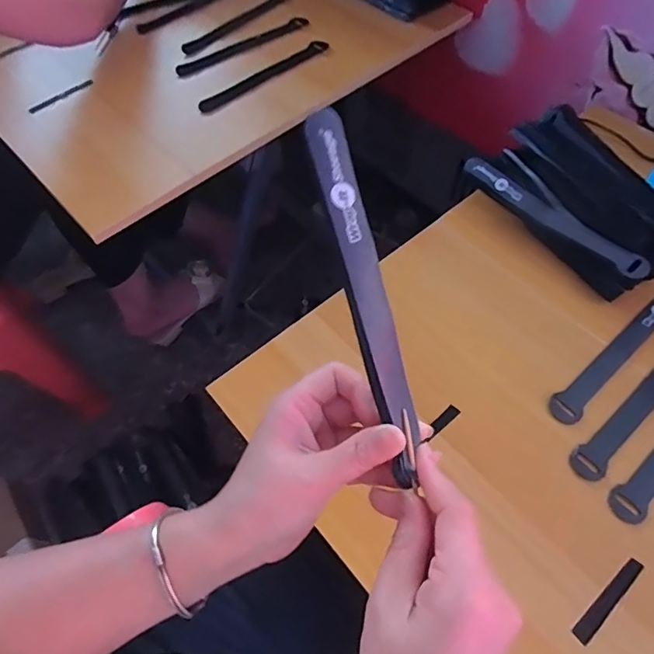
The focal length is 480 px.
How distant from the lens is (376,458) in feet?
0.819

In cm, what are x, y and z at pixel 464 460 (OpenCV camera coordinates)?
(11.0, 10.8, 38.9)

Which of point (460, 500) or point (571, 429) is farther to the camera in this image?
point (571, 429)

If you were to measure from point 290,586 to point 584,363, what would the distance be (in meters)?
0.317

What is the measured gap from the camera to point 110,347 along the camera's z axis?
1.073 meters

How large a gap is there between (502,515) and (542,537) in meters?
0.030

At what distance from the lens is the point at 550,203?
51.3 centimetres

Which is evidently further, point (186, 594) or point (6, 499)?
point (6, 499)

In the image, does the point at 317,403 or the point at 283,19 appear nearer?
the point at 317,403

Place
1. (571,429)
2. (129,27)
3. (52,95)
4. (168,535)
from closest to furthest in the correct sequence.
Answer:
(168,535), (571,429), (52,95), (129,27)

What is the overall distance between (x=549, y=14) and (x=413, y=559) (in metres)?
0.758

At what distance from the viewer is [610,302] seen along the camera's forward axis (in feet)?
1.552

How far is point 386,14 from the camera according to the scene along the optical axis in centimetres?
74.4

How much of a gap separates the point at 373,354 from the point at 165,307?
2.468 ft

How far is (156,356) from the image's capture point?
3.356ft

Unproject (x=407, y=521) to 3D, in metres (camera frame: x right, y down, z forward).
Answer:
(0.040, 0.097, 0.242)

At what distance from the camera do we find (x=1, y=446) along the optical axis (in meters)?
0.965

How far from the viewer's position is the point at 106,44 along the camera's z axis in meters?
0.680

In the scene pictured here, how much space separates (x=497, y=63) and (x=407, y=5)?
172 millimetres

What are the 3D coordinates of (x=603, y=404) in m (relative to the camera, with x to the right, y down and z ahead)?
(0.235, 0.066, 0.412)

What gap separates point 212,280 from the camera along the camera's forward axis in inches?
38.57

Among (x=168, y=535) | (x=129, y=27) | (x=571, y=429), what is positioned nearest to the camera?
(x=168, y=535)

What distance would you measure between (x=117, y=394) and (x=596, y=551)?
2.926ft
